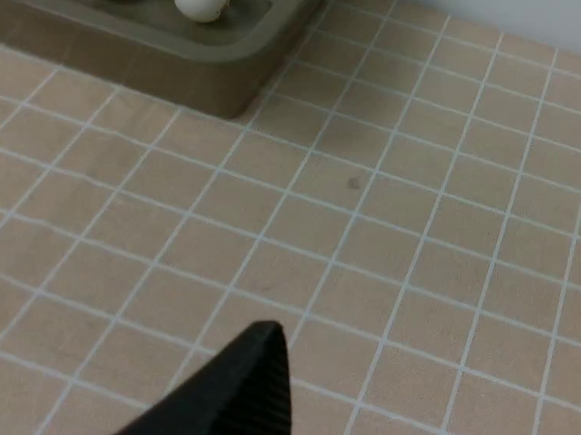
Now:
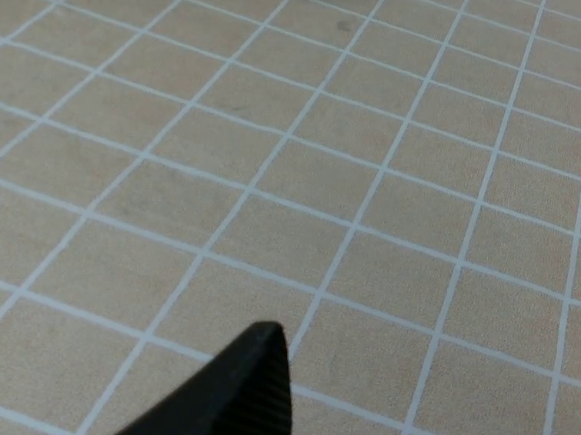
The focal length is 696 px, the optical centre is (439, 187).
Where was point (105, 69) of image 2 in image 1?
[160, 260]
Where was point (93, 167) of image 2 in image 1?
[157, 365]
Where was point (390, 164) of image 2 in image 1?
[389, 336]
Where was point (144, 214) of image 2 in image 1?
hidden
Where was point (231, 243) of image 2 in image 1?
hidden
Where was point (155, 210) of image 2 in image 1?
hidden
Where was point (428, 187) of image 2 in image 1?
[419, 356]
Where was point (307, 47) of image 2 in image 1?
[322, 212]
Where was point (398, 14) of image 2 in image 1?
[401, 163]
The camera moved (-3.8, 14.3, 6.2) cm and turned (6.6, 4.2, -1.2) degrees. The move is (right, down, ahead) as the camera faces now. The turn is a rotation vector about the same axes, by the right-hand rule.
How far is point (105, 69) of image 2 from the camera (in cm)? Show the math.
In image 1: (160, 260)
Lens distortion: small
Without the rotation = (160, 260) rotated by (-6.6, -4.2, 1.2) degrees = (90, 340)
Disparity in y = 340 − 69 = 271 px
Pixels from centre = 340 − 187 = 153 px
Depth = (focal length × move down − pixels from centre × move ahead) / disparity = (696 × 14.3 − 153 × 6.2) / 271 = (9952.8 − 948.6) / 271 = 9004.2 / 271 = 33.2 cm
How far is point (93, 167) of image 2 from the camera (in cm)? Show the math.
In image 1: (157, 365)
Lens distortion: small
Without the rotation = (157, 365) rotated by (-6.6, -4.2, 1.2) degrees = (79, 454)
Disparity in y = 454 − 167 = 287 px
Pixels from centre = 454 − 187 = 267 px
Depth = (focal length × move down − pixels from centre × move ahead) / disparity = (696 × 14.3 − 267 × 6.2) / 287 = (9952.8 − 1655.4) / 287 = 8297.4 / 287 = 28.9 cm
